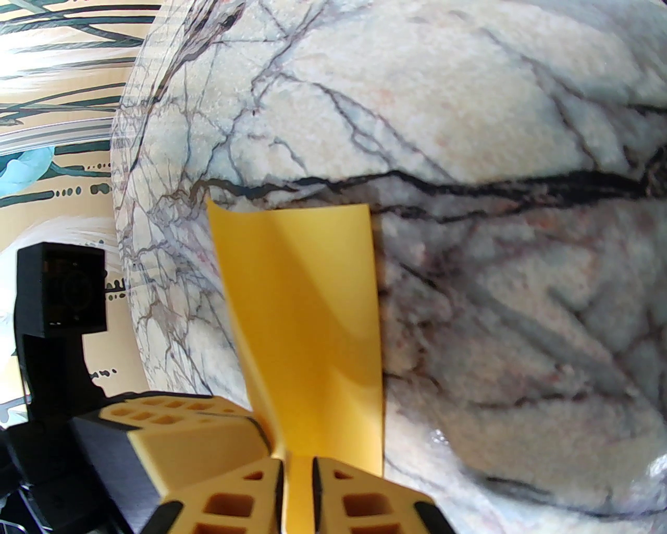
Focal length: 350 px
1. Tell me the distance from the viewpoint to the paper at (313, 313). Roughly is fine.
12 centimetres
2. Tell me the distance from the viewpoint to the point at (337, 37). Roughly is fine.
9 centimetres
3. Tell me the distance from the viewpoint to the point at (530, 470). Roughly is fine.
6 centimetres
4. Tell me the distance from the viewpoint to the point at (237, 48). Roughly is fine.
14 centimetres
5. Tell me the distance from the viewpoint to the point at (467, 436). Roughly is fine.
8 centimetres
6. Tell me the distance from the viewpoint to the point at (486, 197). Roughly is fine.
7 centimetres
